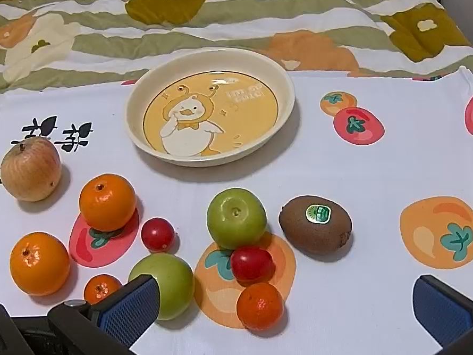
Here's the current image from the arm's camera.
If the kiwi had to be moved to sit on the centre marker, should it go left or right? left
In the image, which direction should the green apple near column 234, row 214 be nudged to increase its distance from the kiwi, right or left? left
